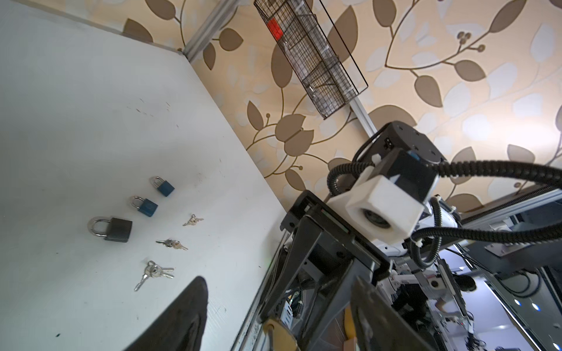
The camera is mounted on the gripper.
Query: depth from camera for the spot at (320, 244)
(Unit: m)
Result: 0.178 m, roughly.
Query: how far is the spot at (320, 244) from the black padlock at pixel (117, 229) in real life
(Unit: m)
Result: Estimated: 0.314 m.
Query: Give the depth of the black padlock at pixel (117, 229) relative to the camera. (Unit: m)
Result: That's 0.302 m.
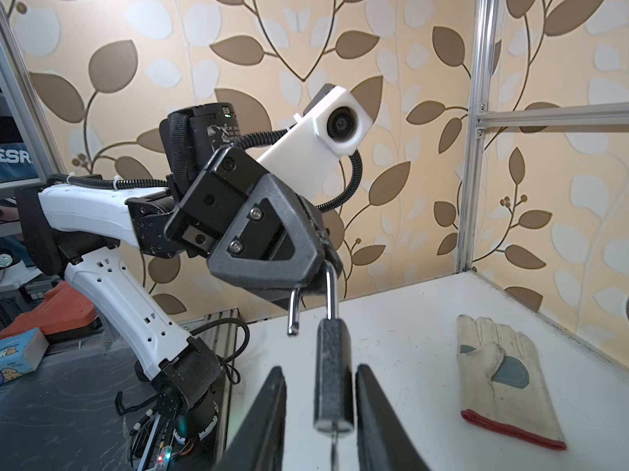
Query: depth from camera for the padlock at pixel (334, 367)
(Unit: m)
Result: 0.081 m, roughly.
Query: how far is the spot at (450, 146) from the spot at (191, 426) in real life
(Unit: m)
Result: Estimated: 0.846 m.
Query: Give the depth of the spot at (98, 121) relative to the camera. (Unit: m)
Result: That's 0.566 m.
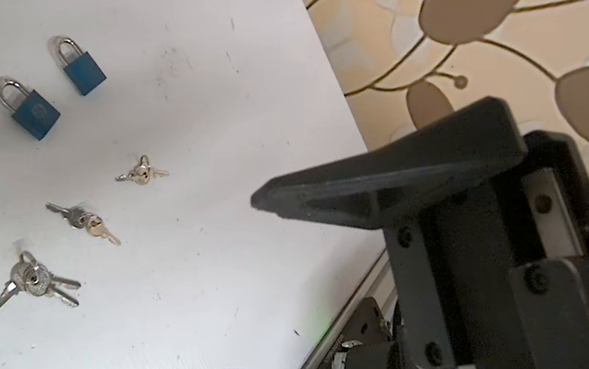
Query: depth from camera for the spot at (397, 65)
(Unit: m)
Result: 0.714 m, roughly.
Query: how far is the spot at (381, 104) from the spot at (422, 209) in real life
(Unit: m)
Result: Estimated: 0.574 m.
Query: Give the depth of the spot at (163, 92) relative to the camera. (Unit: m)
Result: That's 0.429 m.
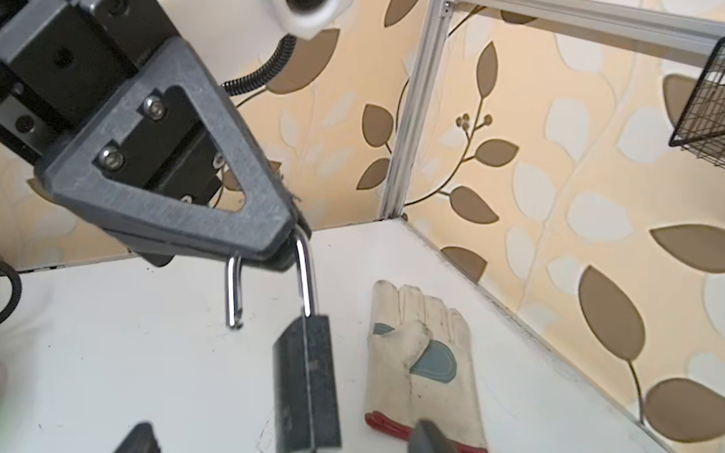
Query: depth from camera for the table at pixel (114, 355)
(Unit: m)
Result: 0.506 m, roughly.
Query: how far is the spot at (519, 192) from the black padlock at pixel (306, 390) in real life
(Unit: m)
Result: Estimated: 0.713 m.
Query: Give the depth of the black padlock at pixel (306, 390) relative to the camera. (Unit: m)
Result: That's 0.106 m.
